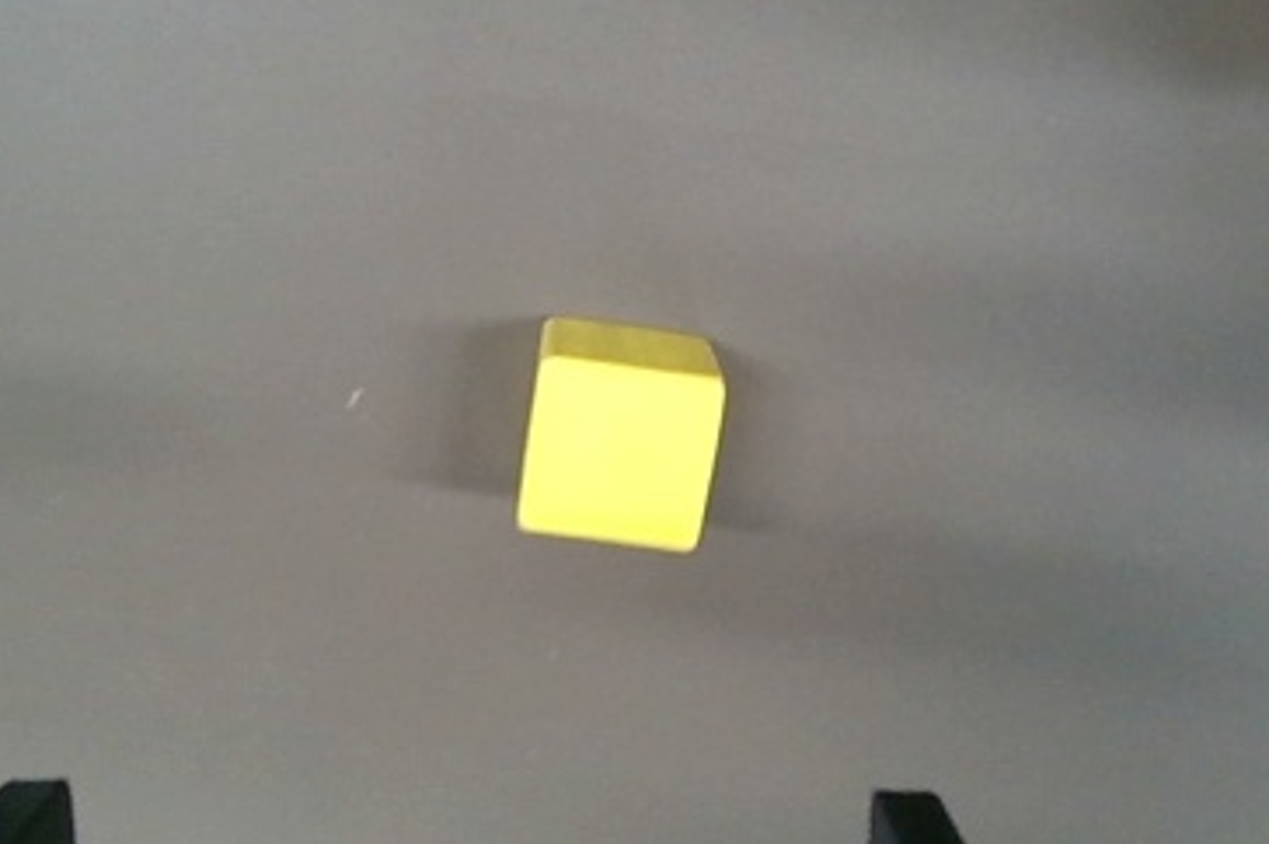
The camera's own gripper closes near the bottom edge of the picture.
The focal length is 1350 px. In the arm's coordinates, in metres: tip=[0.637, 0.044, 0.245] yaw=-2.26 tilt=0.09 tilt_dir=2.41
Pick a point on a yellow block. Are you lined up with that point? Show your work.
Yellow block: pixel (622, 434)
Spot straight below the gripper: (528, 408)
Gap right in the image: about 0.026 m
Gap up in the image: about -0.007 m
Image right, in the arm's axes = (cos(yaw), sin(yaw)) = (cos(-2.26), sin(-2.26)) = (-0.636, -0.772)
Image up, in the arm's axes = (-sin(yaw), cos(yaw)) = (0.772, -0.636)
Move = gap right * image right + gap up * image up = 0.026 * (-0.636, -0.772) + (-0.007) * (0.772, -0.636) = (-0.022, -0.016) m
Target = tip + move = (0.637, 0.044) + (-0.022, -0.016) = (0.615, 0.028) m
Distance to move = sqrt((-0.022)^2 + (-0.016)^2) = 0.027 m
Lined up (within 0.02 m)? 0.027 >= 0.02, so no
